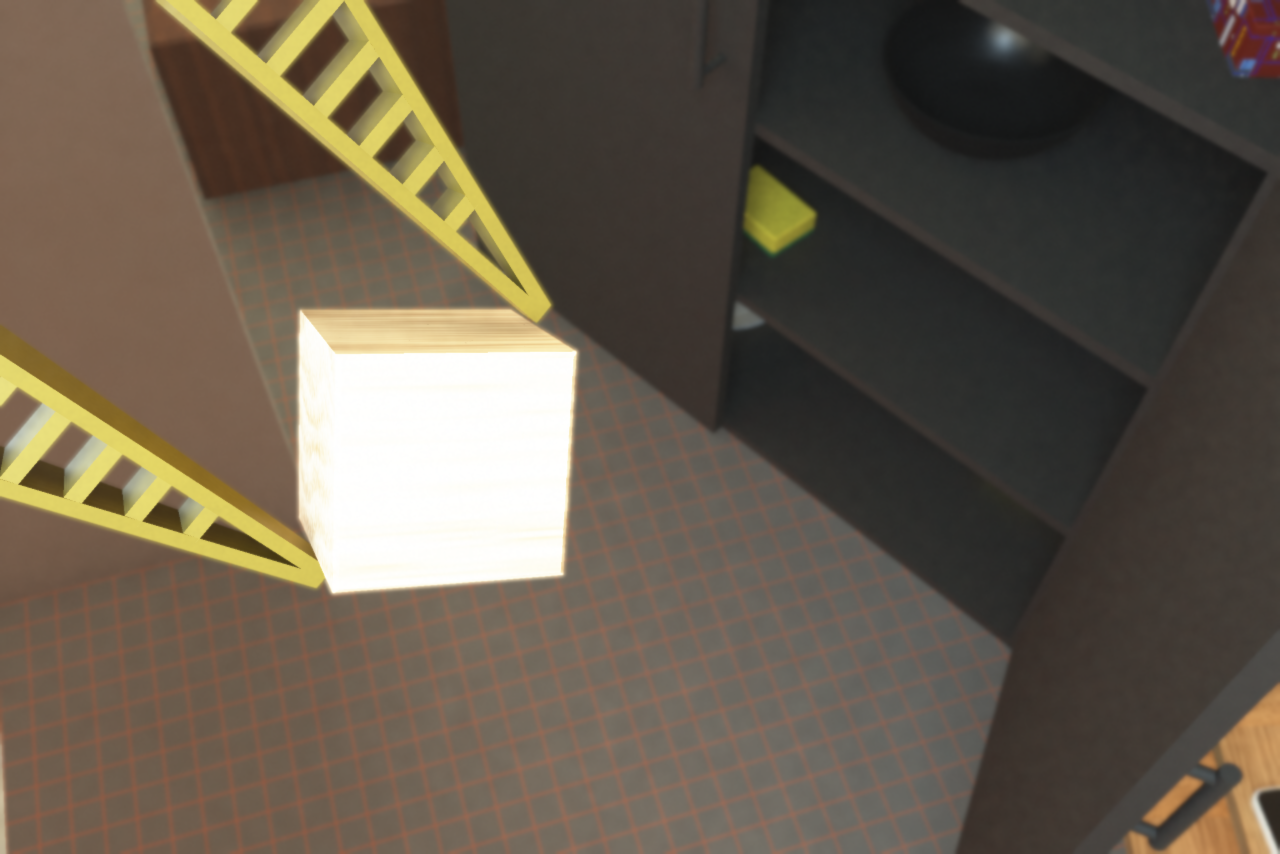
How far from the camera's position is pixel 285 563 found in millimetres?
204

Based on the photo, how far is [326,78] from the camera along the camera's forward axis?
0.192 meters

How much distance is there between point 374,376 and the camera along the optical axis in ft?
0.615

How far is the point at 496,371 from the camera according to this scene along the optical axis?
19.4cm

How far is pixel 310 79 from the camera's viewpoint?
155.9 centimetres

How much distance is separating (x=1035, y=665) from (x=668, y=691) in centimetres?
36.2

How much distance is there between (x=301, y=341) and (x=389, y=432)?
3.4cm

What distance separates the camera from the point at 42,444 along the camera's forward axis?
18.3cm

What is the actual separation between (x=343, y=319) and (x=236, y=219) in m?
1.522

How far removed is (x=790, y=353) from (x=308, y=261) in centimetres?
58.9

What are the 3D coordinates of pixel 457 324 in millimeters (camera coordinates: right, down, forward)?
(-29, -16, 213)

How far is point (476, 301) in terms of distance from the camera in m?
1.575

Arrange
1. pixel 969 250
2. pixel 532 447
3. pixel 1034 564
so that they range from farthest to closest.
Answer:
pixel 1034 564, pixel 969 250, pixel 532 447

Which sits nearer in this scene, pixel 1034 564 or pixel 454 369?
pixel 454 369

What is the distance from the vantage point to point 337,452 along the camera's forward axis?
7.43 inches

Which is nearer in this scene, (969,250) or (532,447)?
(532,447)

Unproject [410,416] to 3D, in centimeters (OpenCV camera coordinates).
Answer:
(-3.3, -0.2, 19.1)

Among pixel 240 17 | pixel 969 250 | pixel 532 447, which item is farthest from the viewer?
pixel 969 250

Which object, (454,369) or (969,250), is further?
(969,250)

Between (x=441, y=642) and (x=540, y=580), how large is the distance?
11.8cm

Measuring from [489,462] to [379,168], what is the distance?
0.045 metres

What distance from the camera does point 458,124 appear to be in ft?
5.519

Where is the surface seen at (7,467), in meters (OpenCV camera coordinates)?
(-0.087, 0.006, 0.183)
